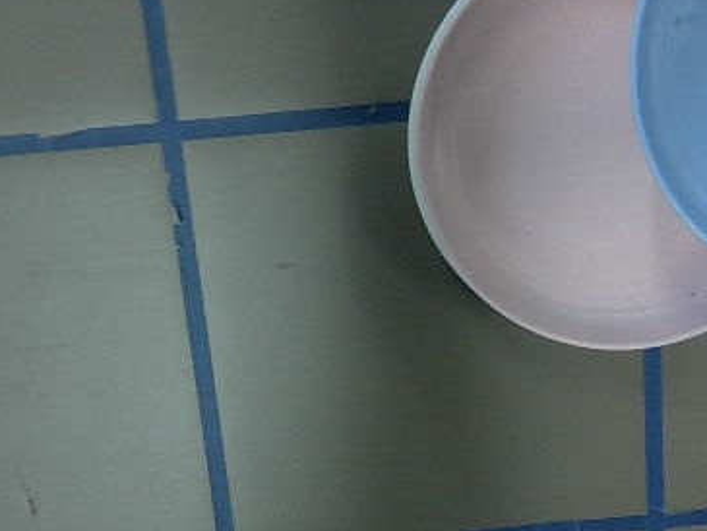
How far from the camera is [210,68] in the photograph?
44.7 cm

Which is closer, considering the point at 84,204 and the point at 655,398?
the point at 84,204

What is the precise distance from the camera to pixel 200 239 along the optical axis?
1.523 ft

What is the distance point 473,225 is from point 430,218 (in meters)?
0.031

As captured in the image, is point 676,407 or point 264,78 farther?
point 676,407

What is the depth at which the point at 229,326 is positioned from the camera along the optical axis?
0.474 metres

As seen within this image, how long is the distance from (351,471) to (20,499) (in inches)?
7.14

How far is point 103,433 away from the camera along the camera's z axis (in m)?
0.484

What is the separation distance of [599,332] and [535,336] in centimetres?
3.7

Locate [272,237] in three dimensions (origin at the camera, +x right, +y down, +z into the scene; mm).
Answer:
(-42, -14, 465)

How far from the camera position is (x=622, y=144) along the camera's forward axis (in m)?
0.453

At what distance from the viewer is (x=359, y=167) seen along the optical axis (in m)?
0.459

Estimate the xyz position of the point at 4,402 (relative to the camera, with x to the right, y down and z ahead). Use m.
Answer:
(-0.185, 0.073, 0.479)

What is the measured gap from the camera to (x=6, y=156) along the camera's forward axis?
452mm

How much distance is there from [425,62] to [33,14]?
190mm

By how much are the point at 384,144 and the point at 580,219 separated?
10.8cm

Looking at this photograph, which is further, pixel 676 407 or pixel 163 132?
pixel 676 407

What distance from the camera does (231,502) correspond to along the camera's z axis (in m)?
0.495

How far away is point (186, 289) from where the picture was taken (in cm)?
47.0

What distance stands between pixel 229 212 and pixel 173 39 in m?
0.088

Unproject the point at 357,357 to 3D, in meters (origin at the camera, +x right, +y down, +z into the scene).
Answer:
(0.002, 0.049, 0.480)
